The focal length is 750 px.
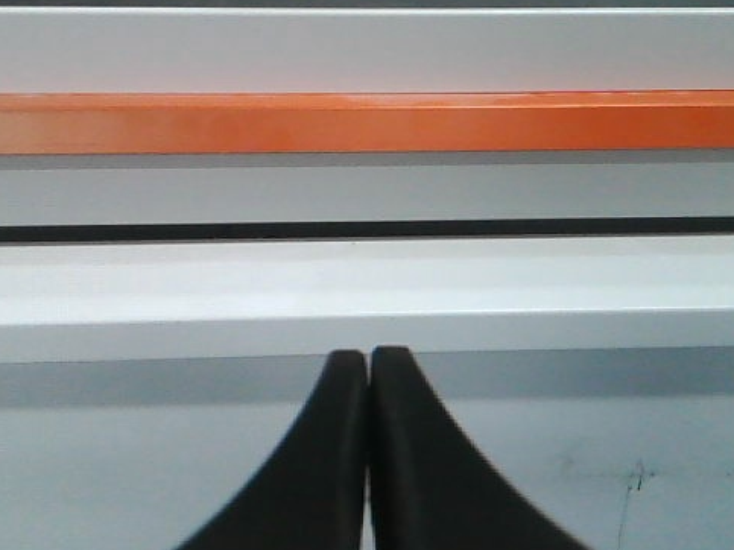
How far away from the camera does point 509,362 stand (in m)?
0.334

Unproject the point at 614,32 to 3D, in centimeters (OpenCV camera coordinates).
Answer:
(10.9, -10.7, 32.3)

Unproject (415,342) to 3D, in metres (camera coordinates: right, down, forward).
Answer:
(0.021, 0.028, 0.320)

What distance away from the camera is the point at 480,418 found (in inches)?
13.79

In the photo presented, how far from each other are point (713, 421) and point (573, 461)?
67 millimetres

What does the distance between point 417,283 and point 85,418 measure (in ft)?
0.525

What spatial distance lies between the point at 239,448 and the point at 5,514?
0.391ft

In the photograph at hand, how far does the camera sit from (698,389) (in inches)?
13.79

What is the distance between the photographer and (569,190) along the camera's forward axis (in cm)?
35.5

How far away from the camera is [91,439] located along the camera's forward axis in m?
0.349

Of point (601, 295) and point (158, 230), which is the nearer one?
point (601, 295)

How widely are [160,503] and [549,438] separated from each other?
185mm

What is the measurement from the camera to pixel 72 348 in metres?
0.315

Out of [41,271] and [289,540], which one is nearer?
[289,540]

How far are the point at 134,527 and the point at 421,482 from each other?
1.073 feet

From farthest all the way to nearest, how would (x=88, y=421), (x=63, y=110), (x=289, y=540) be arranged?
(x=88, y=421) → (x=63, y=110) → (x=289, y=540)

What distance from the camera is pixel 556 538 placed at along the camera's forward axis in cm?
7.1

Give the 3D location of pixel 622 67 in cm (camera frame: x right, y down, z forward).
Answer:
(11.5, -9.3, 33.1)

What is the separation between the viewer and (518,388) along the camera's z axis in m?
0.343

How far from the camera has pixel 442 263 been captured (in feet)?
1.108

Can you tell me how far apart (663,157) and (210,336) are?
219 mm

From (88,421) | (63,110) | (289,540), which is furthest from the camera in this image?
(88,421)

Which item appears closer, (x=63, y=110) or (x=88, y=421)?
(x=63, y=110)
